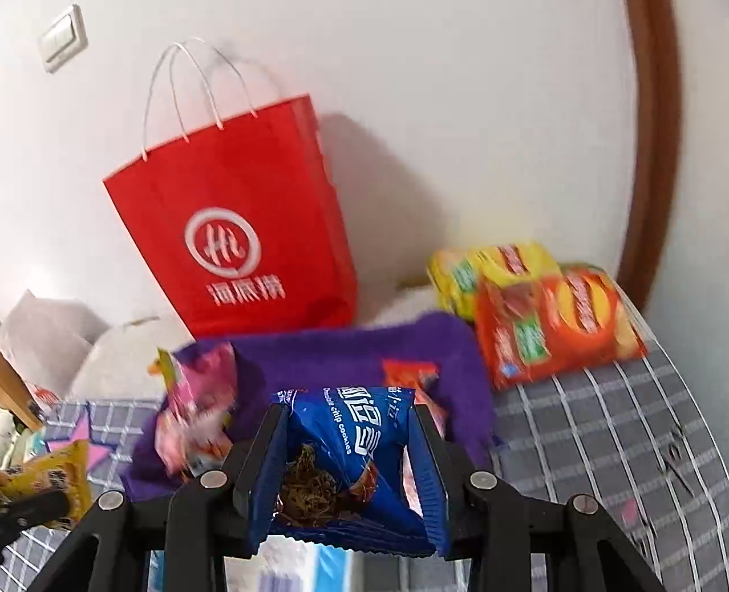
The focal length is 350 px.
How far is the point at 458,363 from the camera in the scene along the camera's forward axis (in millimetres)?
321

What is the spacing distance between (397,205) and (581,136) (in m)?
0.291

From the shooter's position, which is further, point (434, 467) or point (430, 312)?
point (430, 312)

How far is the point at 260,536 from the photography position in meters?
0.066

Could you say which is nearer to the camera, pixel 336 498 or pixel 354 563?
pixel 336 498

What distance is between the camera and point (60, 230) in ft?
1.437

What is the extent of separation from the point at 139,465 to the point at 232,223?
0.266 meters

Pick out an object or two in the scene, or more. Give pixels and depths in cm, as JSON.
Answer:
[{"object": "yellow chip bag", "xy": [490, 267], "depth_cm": 39.8}, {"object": "light blue box", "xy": [296, 587], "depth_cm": 16.5}, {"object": "blue cookie packet", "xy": [348, 461], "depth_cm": 10.2}, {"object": "red paper bag", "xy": [239, 222], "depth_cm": 33.0}, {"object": "orange chip bag", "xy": [559, 324], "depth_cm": 31.7}]

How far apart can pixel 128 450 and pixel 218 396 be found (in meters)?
0.164

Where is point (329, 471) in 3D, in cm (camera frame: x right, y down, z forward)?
(-1.1, 5.6, 10.3)

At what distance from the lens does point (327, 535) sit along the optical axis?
0.092 metres

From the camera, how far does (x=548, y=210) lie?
460 mm

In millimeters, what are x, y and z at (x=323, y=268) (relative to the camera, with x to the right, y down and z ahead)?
(-43, -29, 372)

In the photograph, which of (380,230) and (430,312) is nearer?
(430,312)

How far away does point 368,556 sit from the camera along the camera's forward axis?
0.221 meters

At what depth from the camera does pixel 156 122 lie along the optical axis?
36.6 centimetres

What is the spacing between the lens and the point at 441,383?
0.332 meters

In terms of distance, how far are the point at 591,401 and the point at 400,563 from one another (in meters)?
0.239
